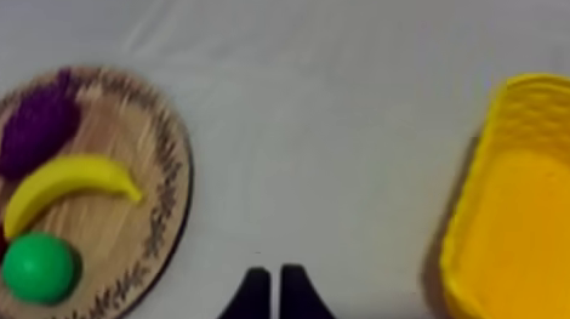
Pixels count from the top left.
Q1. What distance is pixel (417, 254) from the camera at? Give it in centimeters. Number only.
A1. 36.8

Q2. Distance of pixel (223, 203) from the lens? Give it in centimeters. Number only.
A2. 40.0

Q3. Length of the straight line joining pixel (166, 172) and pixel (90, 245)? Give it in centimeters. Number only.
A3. 9.6

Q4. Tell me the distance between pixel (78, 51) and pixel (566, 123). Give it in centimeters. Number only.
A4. 50.9

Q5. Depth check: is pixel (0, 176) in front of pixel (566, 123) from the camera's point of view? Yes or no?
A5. no

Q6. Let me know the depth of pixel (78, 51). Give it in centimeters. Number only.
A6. 49.6

